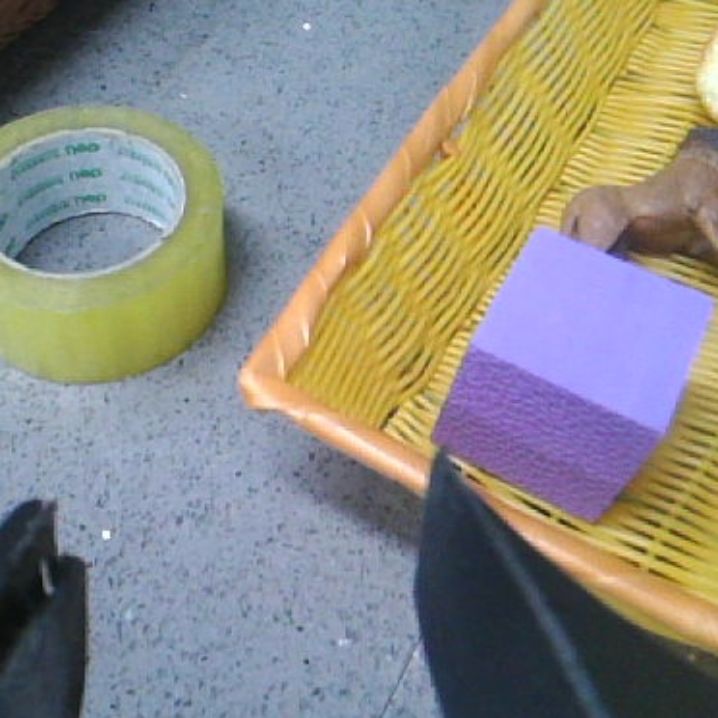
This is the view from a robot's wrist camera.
Q: To approach the purple block at (568, 386) from the side away from the tape, do I come in from the left or right, in the camera view?
[a] left
[b] right
A: [b]
Q: When the wrist drifts right in the image from above the tape, is it going toward or away from the purple block at (568, 386)?
[a] toward
[b] away from
A: [a]
